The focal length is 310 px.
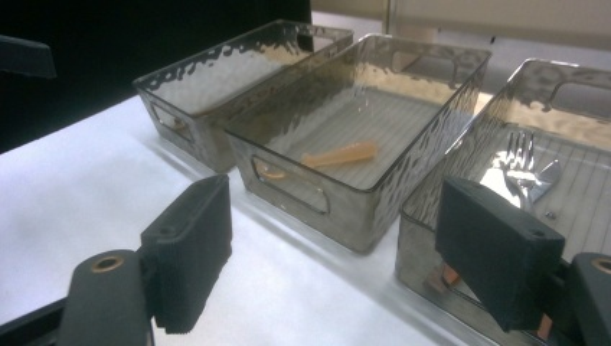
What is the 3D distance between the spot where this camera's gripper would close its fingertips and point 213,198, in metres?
0.045

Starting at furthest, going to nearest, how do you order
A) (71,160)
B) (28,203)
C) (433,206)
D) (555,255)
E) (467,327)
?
(71,160) → (28,203) → (433,206) → (467,327) → (555,255)

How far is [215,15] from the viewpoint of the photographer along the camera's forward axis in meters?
1.055

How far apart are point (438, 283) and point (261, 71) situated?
43.6 cm

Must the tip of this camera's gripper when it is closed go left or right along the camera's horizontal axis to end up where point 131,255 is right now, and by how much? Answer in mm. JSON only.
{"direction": "left", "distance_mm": 43}

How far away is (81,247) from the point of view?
0.295m

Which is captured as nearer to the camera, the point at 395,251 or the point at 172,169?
the point at 395,251

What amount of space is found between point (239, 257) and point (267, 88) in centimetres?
18.5

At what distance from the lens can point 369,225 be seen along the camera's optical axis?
0.230 m

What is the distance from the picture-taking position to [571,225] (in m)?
0.256

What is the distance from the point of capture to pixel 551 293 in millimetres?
67

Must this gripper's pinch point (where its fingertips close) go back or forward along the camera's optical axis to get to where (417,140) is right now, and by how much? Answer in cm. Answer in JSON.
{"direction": "forward", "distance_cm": 12.8}

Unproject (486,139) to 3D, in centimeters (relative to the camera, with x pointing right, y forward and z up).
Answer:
(18.1, 31.2, 3.4)

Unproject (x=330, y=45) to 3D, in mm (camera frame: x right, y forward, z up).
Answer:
(34, 408, 166)

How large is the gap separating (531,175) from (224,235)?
32.4 cm

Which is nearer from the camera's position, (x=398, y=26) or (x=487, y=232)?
(x=487, y=232)

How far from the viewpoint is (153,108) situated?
378 mm

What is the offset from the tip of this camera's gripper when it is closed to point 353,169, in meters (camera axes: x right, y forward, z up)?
(0.043, 0.220, 0.010)

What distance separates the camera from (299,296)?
0.778ft

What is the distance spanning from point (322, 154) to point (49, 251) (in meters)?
0.280

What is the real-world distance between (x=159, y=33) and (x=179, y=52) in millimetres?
91

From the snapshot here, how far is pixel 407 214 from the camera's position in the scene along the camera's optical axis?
0.187m

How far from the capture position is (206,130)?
1.025ft

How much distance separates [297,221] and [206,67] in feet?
0.935

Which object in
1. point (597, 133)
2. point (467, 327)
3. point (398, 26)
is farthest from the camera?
point (398, 26)

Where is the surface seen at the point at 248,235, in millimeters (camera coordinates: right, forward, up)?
(-51, 285, -57)

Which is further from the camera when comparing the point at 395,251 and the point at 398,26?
the point at 398,26
